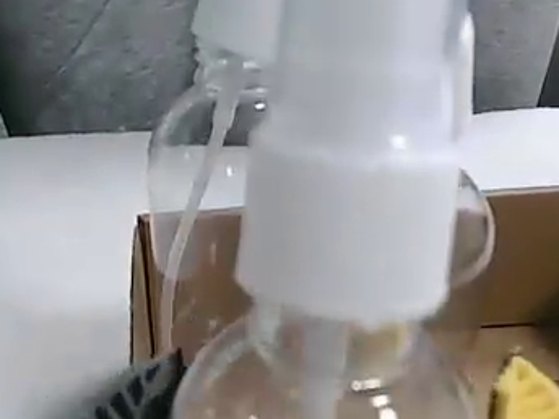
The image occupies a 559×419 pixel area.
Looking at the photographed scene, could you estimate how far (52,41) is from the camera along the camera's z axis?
0.388 metres

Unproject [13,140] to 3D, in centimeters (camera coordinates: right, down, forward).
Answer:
(-14.2, -3.7, 38.7)

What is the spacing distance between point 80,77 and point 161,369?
312 millimetres

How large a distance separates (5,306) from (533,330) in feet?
0.628

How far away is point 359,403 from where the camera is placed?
9.2 centimetres

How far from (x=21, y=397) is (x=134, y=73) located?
0.212 meters

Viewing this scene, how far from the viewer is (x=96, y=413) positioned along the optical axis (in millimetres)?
103

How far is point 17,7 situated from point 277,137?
338 mm

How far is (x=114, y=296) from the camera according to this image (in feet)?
0.915

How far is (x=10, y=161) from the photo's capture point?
1.209 ft

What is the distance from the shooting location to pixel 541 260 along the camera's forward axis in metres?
0.241

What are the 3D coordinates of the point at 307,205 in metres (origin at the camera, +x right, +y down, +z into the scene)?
(0.003, 0.000, 0.084)

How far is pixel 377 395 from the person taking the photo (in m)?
0.094

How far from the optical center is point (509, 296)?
0.815 feet

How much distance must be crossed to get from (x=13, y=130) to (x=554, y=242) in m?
0.307

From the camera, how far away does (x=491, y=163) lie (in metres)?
0.378

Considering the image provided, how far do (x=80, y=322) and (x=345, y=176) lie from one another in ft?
0.673

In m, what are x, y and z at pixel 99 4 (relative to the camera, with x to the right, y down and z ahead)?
(-0.092, -0.105, 0.376)
